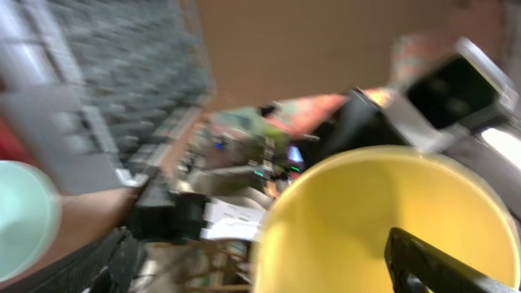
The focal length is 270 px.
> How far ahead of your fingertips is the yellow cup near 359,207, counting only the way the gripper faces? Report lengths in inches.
0.8 in
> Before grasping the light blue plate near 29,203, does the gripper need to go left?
Yes
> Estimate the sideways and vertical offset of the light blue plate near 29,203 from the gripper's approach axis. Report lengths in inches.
Left by 10.7 in and down by 4.9 in
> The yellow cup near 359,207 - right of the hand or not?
Yes
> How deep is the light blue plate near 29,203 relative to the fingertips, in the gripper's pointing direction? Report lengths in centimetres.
17.6 cm
